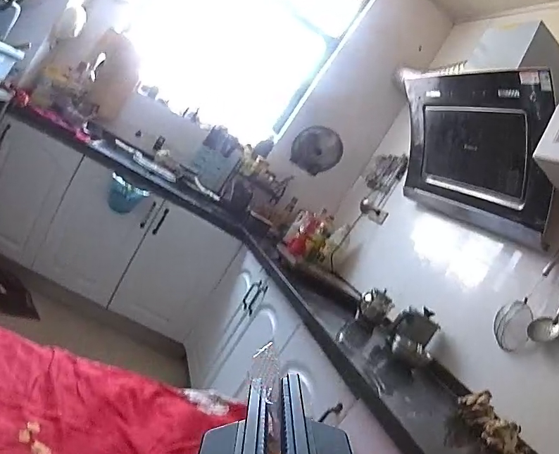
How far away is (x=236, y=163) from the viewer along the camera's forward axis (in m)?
2.432

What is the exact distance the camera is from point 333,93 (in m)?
2.530

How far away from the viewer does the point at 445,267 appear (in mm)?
1638

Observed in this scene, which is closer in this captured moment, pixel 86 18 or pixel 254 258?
pixel 254 258

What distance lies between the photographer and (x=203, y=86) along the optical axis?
94.31 inches

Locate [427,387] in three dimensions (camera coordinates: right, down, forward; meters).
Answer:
(0.433, 0.450, 1.140)

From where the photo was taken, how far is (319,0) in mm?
2491

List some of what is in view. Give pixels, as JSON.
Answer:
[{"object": "sleeve", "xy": [262, 367]}]

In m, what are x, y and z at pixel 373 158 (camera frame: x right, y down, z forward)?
(0.567, -0.427, 2.583)

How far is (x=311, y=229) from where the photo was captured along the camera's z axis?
2.237 m

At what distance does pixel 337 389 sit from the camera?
93.2 cm

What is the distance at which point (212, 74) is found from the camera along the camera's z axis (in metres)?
2.401

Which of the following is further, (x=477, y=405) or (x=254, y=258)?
(x=254, y=258)

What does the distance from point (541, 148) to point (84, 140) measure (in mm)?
1693

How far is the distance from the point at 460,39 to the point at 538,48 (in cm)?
130.2

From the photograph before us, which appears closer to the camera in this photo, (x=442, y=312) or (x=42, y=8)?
(x=442, y=312)

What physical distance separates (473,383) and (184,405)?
1001 millimetres

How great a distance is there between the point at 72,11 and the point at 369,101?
176.8 cm
